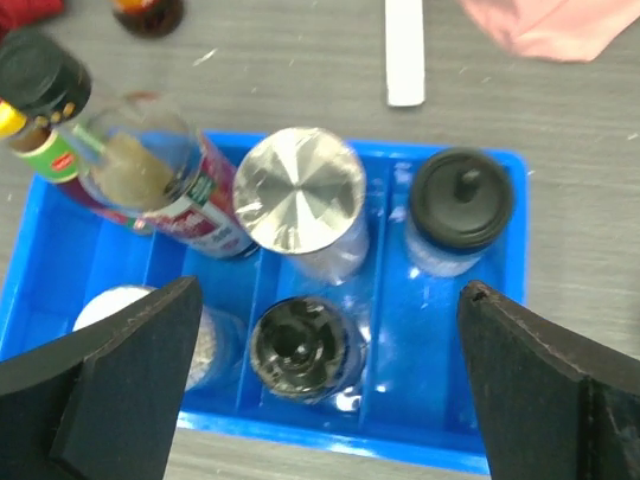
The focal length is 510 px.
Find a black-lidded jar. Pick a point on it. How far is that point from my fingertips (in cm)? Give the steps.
Where the fingertips would meet: at (324, 291), depth ≈ 14.9 cm
Black-lidded jar: at (461, 204), depth ≈ 29.9 cm
Forward = object depth - fingertip depth = 29.9 - 14.9 = 15.0 cm
Right of the fingertips ≈ 7.7 cm
Down from the fingertips ≈ -3.2 cm
Distance = √(forward² + right² + down²) = √(15.0² + 7.7² + (-3.2)²) = 17.2 cm
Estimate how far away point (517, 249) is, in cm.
32.1
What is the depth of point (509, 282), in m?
0.317
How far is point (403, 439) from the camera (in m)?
0.322
